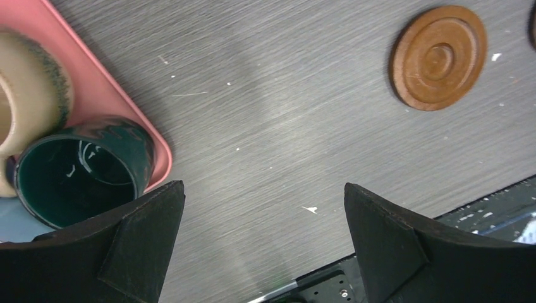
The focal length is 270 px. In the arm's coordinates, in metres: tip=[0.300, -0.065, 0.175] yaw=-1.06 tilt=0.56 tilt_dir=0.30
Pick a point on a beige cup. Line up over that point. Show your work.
Beige cup: at (36, 86)
Going straight down, the gripper lands at: (245, 122)
Offset right in the image ~ -0.156 m
Offset up in the image ~ 0.047 m
Image right, in the arm's axes = (cos(yaw), sin(yaw)) = (cos(-1.06), sin(-1.06)) = (0.489, -0.872)
Image up, in the arm's axes = (-sin(yaw), cos(yaw)) = (0.872, 0.489)
Move = offset right * image right + offset up * image up = -0.156 * (0.489, -0.872) + 0.047 * (0.872, 0.489) = (-0.035, 0.159) m
Goal = tip + move = (0.300, -0.065) + (-0.035, 0.159) = (0.265, 0.094) m
Distance to move = sqrt((-0.035)**2 + 0.159**2) = 0.163 m
Lined up before the move (within 0.02 m)? 0.163 >= 0.02, so no
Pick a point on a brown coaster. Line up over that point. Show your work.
Brown coaster: at (442, 45)
Going straight down, the gripper lands at: (245, 122)
Offset right in the image ~ 0.214 m
Offset up in the image ~ 0.082 m
Image right, in the arm's axes = (cos(yaw), sin(yaw)) = (cos(-1.06), sin(-1.06)) = (0.489, -0.872)
Image up, in the arm's axes = (-sin(yaw), cos(yaw)) = (0.872, 0.489)
Move = offset right * image right + offset up * image up = 0.214 * (0.489, -0.872) + 0.082 * (0.872, 0.489) = (0.176, -0.147) m
Goal = tip + move = (0.300, -0.065) + (0.176, -0.147) = (0.476, -0.212) m
Distance to move = sqrt(0.176**2 + (-0.147)**2) = 0.229 m
Lined up before the move (within 0.02 m)? 0.229 >= 0.02, so no
